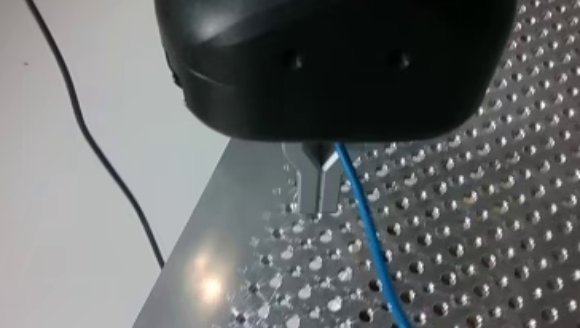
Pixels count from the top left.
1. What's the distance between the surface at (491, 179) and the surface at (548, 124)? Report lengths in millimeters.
63 mm
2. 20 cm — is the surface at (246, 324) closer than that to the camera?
No
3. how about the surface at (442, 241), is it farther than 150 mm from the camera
Yes
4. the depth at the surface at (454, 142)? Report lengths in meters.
0.346 m
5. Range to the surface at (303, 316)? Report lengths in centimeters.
29.6 cm
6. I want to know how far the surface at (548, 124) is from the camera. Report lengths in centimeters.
34.9 cm
